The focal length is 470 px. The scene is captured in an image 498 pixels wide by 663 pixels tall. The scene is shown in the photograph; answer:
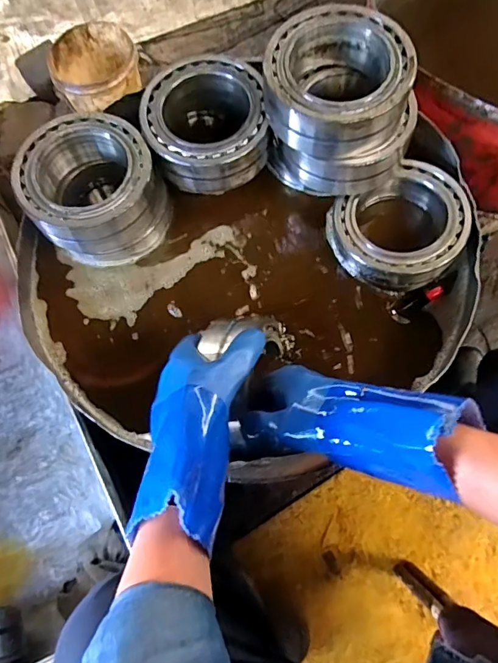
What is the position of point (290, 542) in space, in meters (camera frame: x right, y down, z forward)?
(0.067, 0.338, 0.755)

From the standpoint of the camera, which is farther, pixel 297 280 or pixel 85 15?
pixel 85 15

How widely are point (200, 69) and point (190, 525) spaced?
1.683ft

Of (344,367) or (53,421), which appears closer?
(344,367)

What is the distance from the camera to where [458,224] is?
561 mm

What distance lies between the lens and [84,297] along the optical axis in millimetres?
580

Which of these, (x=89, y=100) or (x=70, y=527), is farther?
(x=89, y=100)

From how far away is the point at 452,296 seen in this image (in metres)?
0.57

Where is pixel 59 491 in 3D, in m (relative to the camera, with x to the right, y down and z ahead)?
(-0.274, 0.233, 0.682)

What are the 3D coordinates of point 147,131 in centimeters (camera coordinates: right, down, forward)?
(-12.0, -23.7, 55.5)

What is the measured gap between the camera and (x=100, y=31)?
870 mm

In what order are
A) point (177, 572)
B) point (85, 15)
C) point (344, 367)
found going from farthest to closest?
point (85, 15)
point (344, 367)
point (177, 572)

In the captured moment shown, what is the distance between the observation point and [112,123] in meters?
0.56

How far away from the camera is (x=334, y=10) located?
52.7 centimetres

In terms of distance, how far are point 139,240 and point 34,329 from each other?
166 millimetres

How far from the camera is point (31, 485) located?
67.9 cm

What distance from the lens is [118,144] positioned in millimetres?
553

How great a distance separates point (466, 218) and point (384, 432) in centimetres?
32.9

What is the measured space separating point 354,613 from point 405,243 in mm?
563

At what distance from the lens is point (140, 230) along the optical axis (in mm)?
592

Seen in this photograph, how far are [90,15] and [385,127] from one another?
951 millimetres

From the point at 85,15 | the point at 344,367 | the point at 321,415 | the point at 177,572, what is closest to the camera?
the point at 177,572

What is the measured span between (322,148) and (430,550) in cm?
63.9
